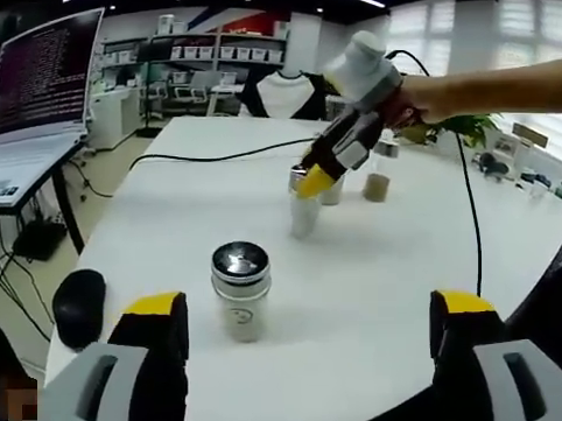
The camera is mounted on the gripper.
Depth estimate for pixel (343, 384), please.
Approx. 6.7 in.
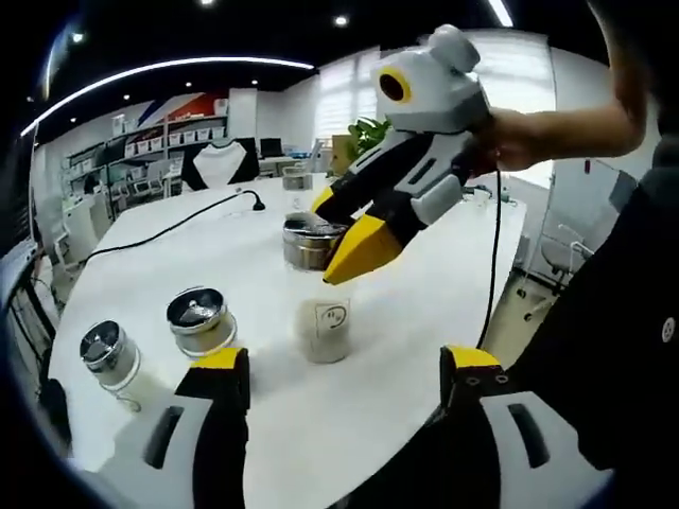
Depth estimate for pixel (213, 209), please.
Approx. 23.8 in.
